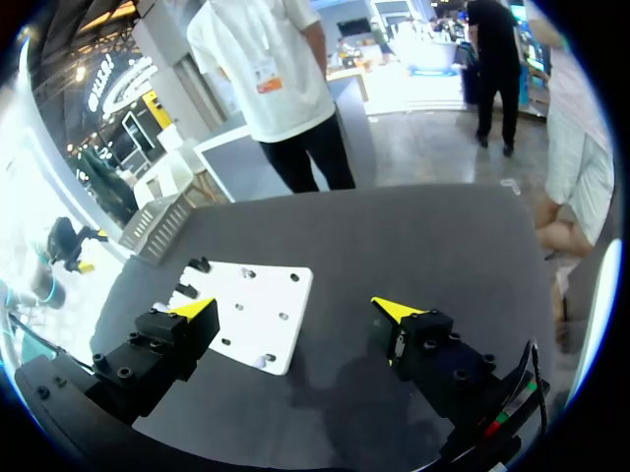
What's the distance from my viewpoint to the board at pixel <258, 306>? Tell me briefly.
Close to 29.3 centimetres.
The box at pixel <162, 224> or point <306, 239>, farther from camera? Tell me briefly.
That's the box at pixel <162, 224>.
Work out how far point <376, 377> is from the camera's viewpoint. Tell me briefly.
17.8 centimetres from the camera.
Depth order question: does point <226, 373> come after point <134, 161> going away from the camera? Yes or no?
no
